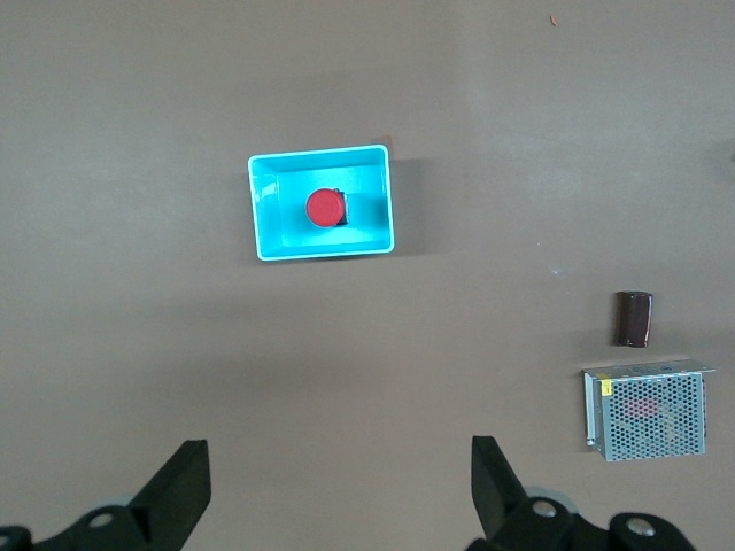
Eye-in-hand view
Input: Advance the TCP 50cm along its approach direction: would it remain short of the red button at pixel (325, 206)?
1) No 2) Yes
Output: 1) No
Input: In the photo, does the red button at pixel (325, 206) appear to the left of the hand?
1) No 2) Yes
Output: 2) Yes
Input: From the gripper's perspective, how far above or below its aim is the red button at pixel (325, 206)?
1) down by 11.2cm 2) up by 11.2cm
Output: 2) up by 11.2cm
